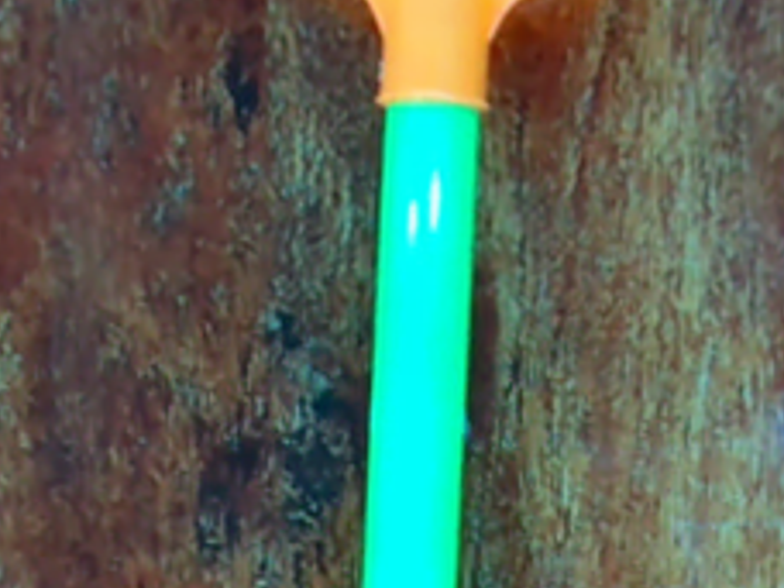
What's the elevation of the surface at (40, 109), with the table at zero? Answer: 0.0 centimeters
